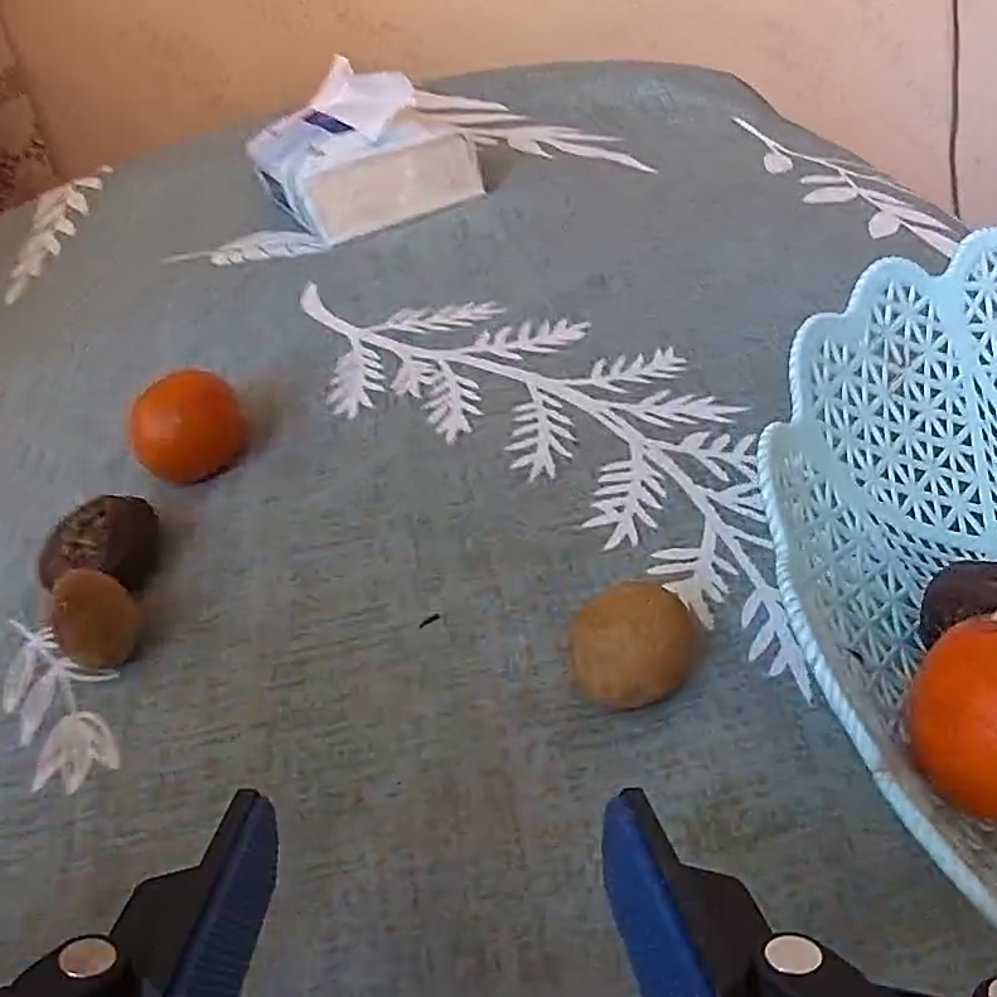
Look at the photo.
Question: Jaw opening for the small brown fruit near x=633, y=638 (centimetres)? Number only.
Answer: 2.8

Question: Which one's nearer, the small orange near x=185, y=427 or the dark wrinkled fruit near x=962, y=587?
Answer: dark wrinkled fruit

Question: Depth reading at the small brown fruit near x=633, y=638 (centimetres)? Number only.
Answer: 15.5

